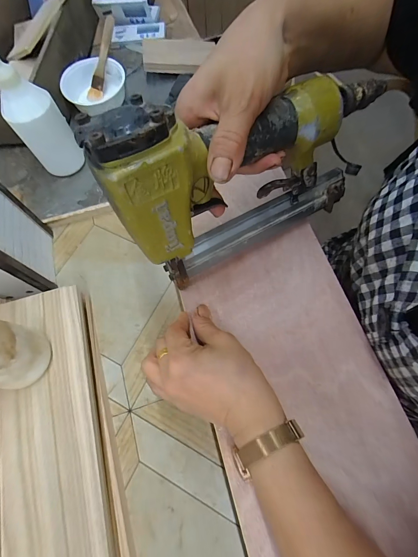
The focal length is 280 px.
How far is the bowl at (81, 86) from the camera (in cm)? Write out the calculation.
Opposite edges: (59, 86), (125, 86)
True span ≈ 12.3 cm
Span in pixels = 125 - 59 = 66 px
Distance from the camera = focal length · true span / span in pixels = 280 · 12.3 / 66 = 52.2 cm
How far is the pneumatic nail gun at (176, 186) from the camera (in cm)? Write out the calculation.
Opposite edges: (73, 134), (387, 90)
True span ≈ 26.6 cm
Span in pixels = √((387 - 73)² + (134 - 90)²) = 317 px
Distance from the camera = focal length · true span / span in pixels = 280 · 26.6 / 317 = 23.5 cm
